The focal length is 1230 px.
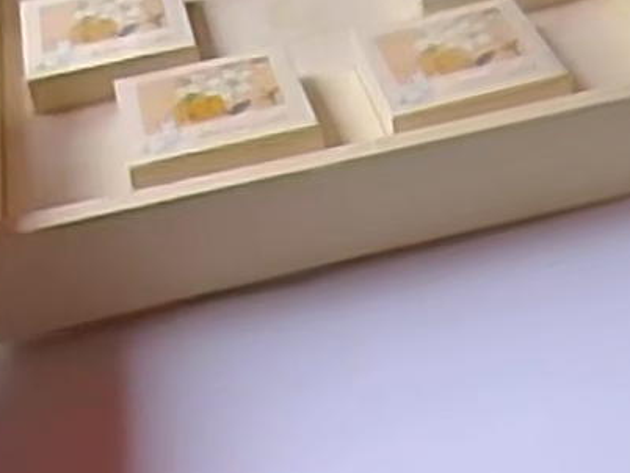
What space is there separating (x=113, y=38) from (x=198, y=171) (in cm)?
13.1

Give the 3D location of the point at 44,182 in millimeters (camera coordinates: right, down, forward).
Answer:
(-127, -26, 592)

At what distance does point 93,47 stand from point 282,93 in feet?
0.406

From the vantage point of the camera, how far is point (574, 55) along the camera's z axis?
0.619 m

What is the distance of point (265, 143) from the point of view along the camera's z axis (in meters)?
0.555

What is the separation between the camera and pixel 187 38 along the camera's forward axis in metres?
0.638

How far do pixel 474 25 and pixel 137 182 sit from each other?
0.598ft

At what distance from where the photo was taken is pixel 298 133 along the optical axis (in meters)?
0.558

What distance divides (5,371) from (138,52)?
0.180 meters

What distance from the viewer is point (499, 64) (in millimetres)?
584

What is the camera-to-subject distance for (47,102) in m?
0.630

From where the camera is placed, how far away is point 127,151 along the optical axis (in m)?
0.557

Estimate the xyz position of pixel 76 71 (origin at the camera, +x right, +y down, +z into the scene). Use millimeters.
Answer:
(-120, -83, 633)

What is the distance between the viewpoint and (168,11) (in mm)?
660

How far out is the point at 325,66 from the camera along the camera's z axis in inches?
24.52

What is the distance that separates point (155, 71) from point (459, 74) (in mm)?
151

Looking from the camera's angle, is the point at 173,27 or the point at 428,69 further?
the point at 173,27

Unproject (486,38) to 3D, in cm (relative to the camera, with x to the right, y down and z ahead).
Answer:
(8.3, -9.6, 59.4)

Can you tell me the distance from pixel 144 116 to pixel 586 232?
217mm
